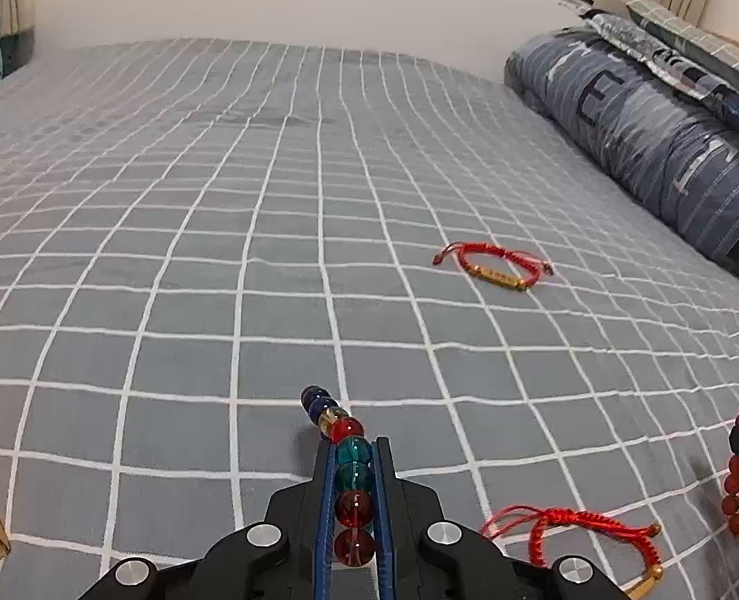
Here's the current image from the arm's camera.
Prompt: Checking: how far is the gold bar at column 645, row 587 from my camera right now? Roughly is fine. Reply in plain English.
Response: I'd say 0.12 meters.

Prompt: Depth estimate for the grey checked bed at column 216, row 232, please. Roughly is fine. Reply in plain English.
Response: Somewhere near 0.28 meters.

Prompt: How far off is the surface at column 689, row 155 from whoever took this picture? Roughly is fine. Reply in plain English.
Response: About 0.56 meters.

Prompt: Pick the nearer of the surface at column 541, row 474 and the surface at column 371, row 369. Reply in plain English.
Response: The surface at column 541, row 474 is closest.

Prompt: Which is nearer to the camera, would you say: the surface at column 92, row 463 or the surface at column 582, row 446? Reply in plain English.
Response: The surface at column 92, row 463 sits closer.

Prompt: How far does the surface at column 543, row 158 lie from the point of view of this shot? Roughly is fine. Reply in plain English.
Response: 0.74 meters from the camera.

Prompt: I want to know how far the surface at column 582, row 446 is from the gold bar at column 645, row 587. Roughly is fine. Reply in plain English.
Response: Approximately 0.08 meters.

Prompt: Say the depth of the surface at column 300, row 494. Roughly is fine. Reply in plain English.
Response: 0.09 meters.

